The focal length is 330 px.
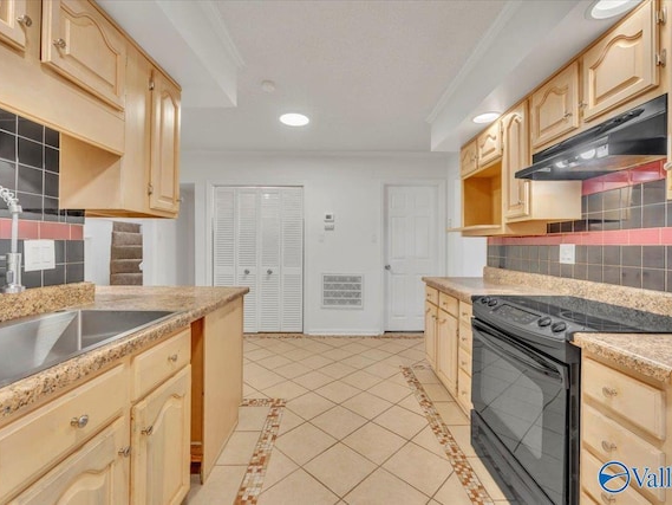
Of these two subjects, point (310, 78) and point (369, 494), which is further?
point (310, 78)

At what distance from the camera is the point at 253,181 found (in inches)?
163

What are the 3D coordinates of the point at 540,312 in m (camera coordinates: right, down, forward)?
(0.90, 0.26, 1.42)

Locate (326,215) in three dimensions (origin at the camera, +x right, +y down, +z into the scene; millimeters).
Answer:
(-114, -466, 4140)

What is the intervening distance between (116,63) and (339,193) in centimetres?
291

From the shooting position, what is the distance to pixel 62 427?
76 centimetres

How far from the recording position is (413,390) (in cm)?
257

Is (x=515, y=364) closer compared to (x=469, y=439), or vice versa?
(x=515, y=364)

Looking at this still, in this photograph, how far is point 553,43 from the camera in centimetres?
146

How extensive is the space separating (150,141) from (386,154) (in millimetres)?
2942

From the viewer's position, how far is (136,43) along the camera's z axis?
153 cm

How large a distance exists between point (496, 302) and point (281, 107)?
2.25 meters

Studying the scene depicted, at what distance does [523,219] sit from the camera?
6.52 feet

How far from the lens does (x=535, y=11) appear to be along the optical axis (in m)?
1.46

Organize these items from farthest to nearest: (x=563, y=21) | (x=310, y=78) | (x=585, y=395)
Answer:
(x=310, y=78) > (x=563, y=21) > (x=585, y=395)

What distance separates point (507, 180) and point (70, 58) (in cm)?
229

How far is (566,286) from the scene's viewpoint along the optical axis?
6.48ft

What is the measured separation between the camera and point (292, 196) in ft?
13.7

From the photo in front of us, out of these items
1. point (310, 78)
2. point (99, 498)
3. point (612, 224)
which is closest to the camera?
point (99, 498)

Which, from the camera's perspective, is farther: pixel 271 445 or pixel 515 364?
pixel 271 445

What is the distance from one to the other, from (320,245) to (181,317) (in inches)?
115

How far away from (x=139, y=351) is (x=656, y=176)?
2.24 metres

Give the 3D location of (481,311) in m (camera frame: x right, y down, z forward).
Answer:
(0.79, 0.32, 1.75)
